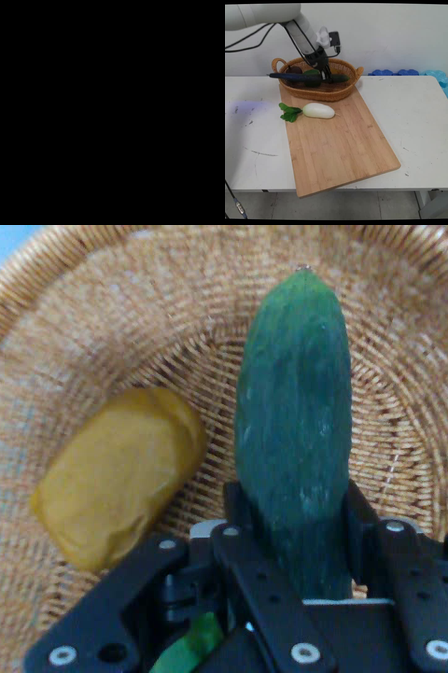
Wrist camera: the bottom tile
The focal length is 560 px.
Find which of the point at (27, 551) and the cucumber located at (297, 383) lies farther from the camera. The point at (27, 551)
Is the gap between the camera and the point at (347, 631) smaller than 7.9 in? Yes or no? Yes
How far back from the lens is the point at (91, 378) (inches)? Approximately 11.2 in
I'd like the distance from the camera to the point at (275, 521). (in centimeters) Approximately 17.0 cm
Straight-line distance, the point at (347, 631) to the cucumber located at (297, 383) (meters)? Approximately 0.077 m
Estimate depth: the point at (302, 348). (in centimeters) Approximately 16.4 cm
